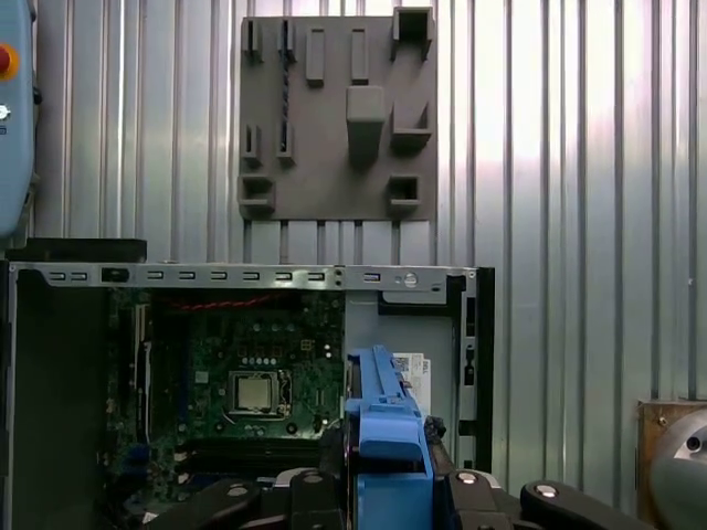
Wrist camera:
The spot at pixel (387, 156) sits 0.458 m from the camera.
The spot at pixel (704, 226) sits 0.462 m from the camera.
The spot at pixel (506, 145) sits 0.465 m from the camera.
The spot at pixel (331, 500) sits 0.097 m from the camera.
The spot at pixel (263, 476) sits 0.435 m from the camera.
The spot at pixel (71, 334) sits 0.384 m from the camera.
